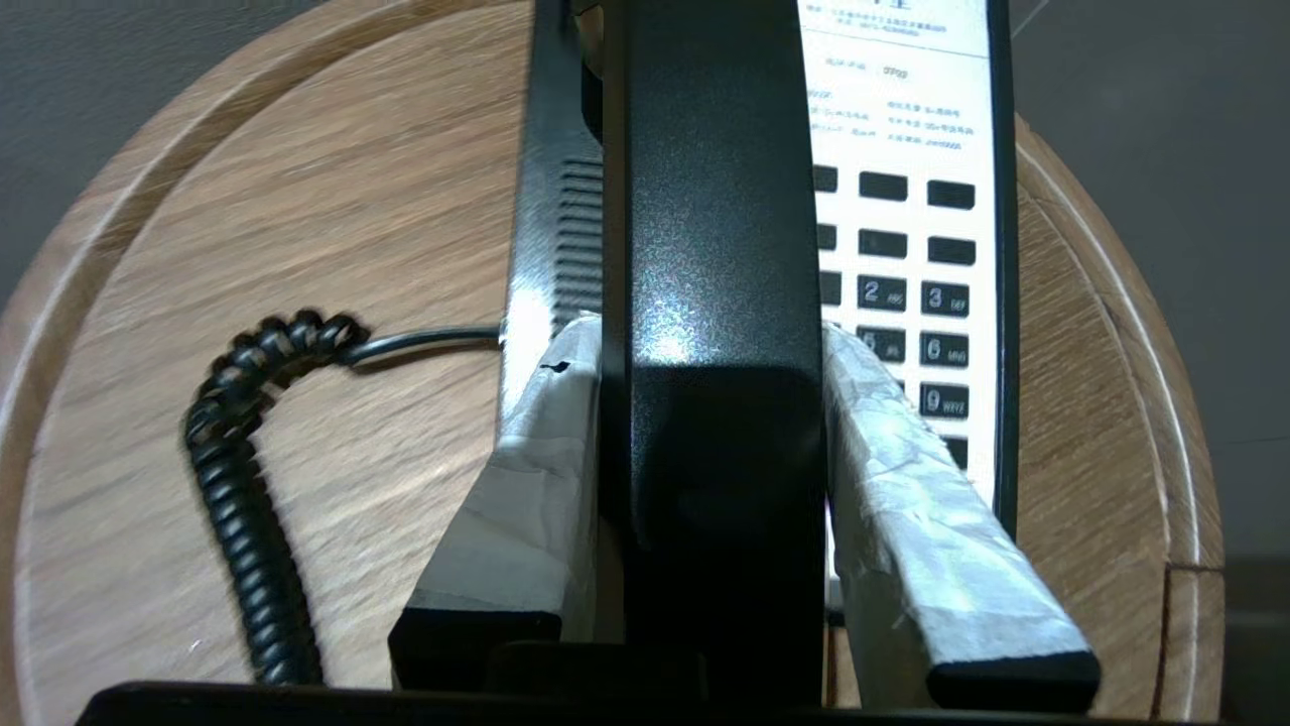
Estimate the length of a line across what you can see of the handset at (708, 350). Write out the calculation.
Real size ≈ 3.2 cm
Edges: (603, 350), (821, 352)
Size in the image = √((821 - 603)² + (352 - 350)²) = 218 px
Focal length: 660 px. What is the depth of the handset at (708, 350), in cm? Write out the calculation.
Distance from the camera = focal length · real size / size in the image = 660 · 3.2 / 218 = 9.7 cm
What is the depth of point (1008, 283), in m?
0.20
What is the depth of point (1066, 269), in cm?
25.9
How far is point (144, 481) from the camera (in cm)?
20.0
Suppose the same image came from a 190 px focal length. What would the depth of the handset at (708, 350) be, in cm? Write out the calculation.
Distance from the camera = focal length · real size / size in the image = 190 · 3.2 / 218 = 2.8 cm
